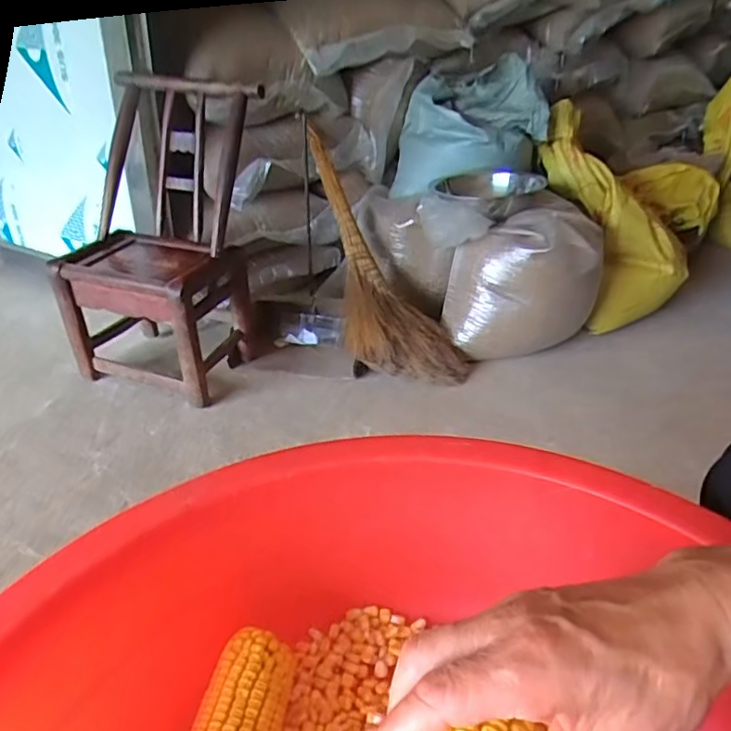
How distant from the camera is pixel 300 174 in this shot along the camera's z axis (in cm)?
154.8

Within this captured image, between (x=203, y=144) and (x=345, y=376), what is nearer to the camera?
(x=203, y=144)

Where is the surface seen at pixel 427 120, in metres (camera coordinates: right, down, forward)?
(0.164, -0.653, 1.562)

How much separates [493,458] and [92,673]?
294mm

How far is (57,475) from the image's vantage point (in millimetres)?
1094

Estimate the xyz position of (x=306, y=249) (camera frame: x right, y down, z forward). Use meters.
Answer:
(-0.163, -0.323, 1.625)

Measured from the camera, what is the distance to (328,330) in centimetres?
154.1

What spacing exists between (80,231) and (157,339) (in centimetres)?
42.0

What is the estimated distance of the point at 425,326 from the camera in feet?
4.749

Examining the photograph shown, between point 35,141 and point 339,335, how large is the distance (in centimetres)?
97.6

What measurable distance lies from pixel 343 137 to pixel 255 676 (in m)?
1.507

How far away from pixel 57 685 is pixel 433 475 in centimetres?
26.6

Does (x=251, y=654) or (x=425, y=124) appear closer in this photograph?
(x=251, y=654)

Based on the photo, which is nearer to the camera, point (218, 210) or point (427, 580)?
point (427, 580)

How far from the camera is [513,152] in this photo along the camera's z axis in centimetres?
158.5

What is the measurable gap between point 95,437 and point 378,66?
1131 mm

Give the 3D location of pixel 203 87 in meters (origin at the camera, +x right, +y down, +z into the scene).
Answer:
(-0.333, -0.572, 1.208)

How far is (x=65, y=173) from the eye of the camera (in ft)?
5.279

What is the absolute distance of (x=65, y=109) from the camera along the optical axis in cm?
146.9

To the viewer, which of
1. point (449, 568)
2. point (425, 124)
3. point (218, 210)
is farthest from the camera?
point (425, 124)

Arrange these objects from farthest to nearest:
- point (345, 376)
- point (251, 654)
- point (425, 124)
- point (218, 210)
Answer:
point (425, 124)
point (345, 376)
point (218, 210)
point (251, 654)

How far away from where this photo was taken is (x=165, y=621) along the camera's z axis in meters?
0.400

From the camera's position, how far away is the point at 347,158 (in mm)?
1661
